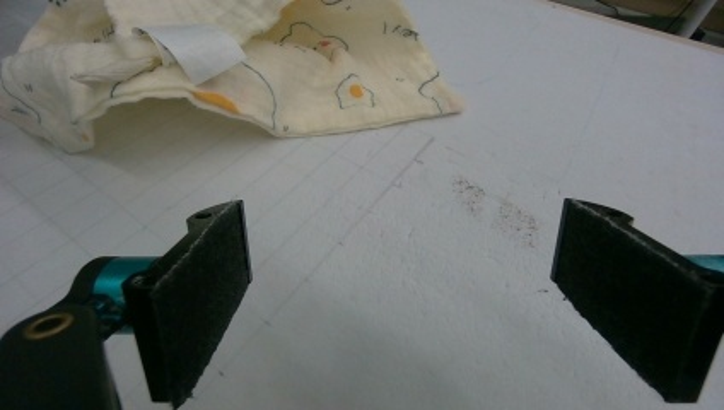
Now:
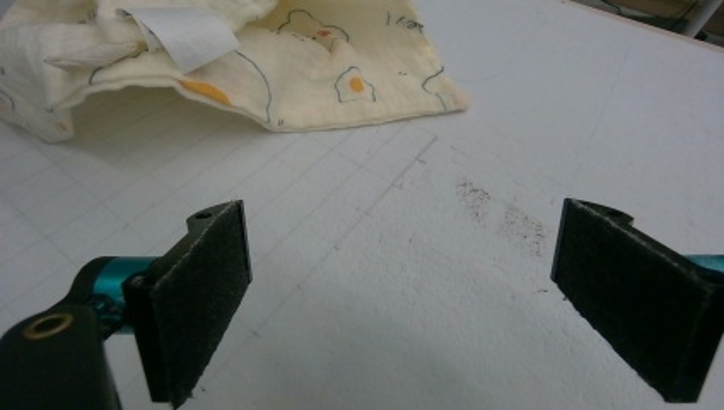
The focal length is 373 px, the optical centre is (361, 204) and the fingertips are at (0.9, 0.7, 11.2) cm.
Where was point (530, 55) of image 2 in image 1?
[522, 58]
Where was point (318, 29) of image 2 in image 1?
[318, 40]
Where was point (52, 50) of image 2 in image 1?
[76, 67]
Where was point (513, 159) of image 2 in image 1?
[506, 157]
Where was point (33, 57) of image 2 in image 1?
[59, 74]
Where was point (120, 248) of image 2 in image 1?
[140, 248]
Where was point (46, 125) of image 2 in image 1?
[70, 137]
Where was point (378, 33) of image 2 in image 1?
[375, 42]
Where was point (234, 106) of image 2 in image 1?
[242, 114]
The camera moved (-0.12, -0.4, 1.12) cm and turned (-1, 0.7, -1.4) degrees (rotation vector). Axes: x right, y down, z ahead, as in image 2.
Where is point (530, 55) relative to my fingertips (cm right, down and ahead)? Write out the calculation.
Same point in image 1: (522, 58)
Lens distortion: small
Corrected for the turn = (522, 58) rotated by (1, -0.7, 1.4) degrees = (521, 55)
Parallax in x = 521 - 530 = -9 px, too small to triangulate
Depth: about 28.4 cm
Right of the camera: about 13.0 cm
Down from the camera: about -11.5 cm
Offset = (right, down, depth) - fingertips = (13.0, -11.5, 28.4) - (0.9, 0.7, 11.2) = (12.1, -12.2, 17.2) cm
Would closing now pinch that exact spot? no
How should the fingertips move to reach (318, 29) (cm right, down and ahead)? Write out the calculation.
Same point in image 1: (318, 40)
Lens distortion: small
Corrected for the turn = (318, 40) rotated by (1, -0.7, 1.4) degrees = (317, 31)
Parallax in y = 31 - 29 = 2 px, too small to triangulate
Depth: about 24.7 cm
Right of the camera = (x - centre x) * depth / focal length = (318 - 361) * 24.7 / 373 = -2.8 cm
Down from the camera = (y - centre y) * depth / focal length = (29 - 204) * 24.7 / 373 = -11.6 cm
Offset = (right, down, depth) - fingertips = (-2.8, -11.6, 24.7) - (0.9, 0.7, 11.2) = (-3.7, -12.3, 13.5) cm
Would closing now pinch that exact spot? no
